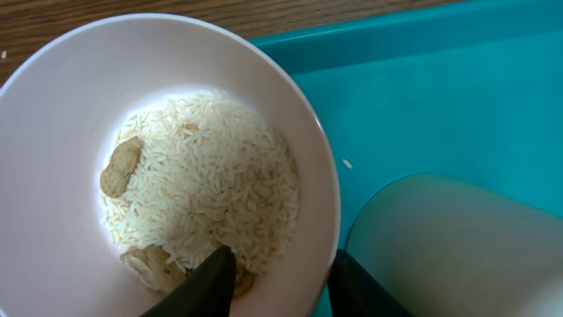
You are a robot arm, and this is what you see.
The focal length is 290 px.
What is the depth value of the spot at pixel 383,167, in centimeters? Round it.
Approximately 13 cm.
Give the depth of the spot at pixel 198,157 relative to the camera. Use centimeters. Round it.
Looks like 12 cm.
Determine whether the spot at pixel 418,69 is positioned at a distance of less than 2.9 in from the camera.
no
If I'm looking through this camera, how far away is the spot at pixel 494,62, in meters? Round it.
The depth is 0.13 m.
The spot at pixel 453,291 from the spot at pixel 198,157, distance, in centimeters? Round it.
Estimated: 10 cm.
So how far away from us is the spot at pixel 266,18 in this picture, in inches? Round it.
Roughly 5 in from the viewpoint.
